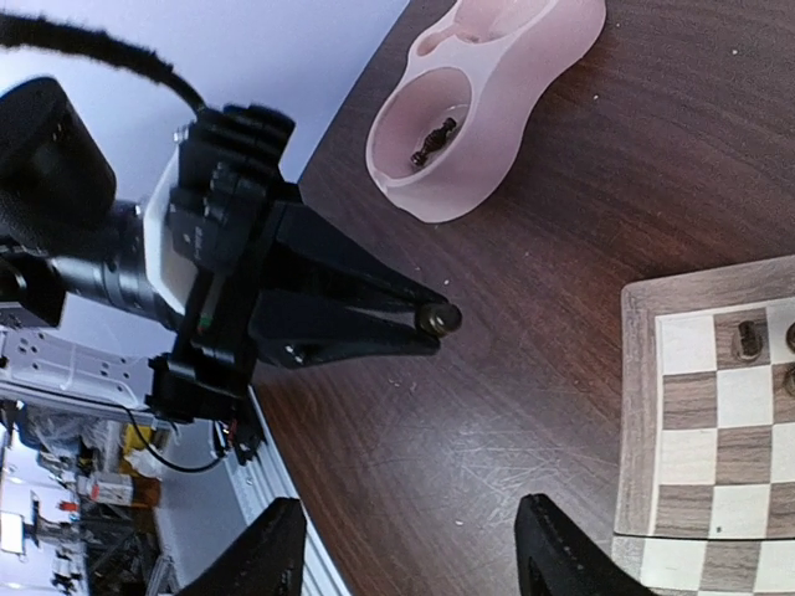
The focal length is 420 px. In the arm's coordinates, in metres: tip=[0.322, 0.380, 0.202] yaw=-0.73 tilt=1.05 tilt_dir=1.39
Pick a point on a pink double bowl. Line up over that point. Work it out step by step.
Pink double bowl: pixel (477, 99)
Where the gripper would land: (621, 473)
Offset right in the picture ≈ -0.035 m
Offset up in the picture ≈ 0.282 m
Picture right, in the arm's axes = (cos(yaw), sin(yaw)) = (cos(-0.73), sin(-0.73)) = (0.745, -0.667)
Picture up, in the arm's axes = (-sin(yaw), cos(yaw)) = (0.667, 0.745)
Move = offset right · picture right + offset up · picture up = -0.035 · (0.745, -0.667) + 0.282 · (0.667, 0.745) = (0.162, 0.233) m
Goal = tip + move = (0.322, 0.380) + (0.162, 0.233) = (0.484, 0.613) m
Length of the move = √(0.162² + 0.233²) = 0.284 m
Already lined up (within 0.02 m)? 0.284 ≥ 0.02, so no
